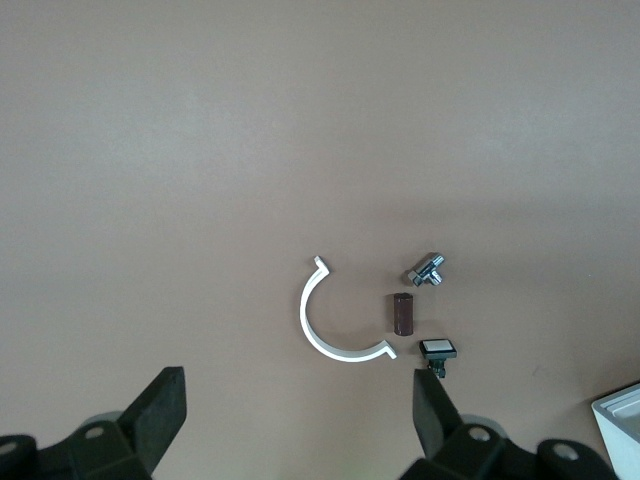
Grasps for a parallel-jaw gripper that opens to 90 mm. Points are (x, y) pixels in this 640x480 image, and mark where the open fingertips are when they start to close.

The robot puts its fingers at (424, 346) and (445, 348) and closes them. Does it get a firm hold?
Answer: No

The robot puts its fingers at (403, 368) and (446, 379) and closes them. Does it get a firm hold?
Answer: No

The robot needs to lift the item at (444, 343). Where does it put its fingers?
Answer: [[420, 361], [455, 339]]

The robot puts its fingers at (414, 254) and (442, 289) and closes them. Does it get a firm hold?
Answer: Yes

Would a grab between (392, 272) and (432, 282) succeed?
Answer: No

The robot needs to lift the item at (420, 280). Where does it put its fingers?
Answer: [[417, 257], [438, 286]]

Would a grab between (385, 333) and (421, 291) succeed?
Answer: No

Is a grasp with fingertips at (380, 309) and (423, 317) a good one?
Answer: Yes

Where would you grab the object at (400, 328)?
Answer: [[386, 313], [416, 312]]

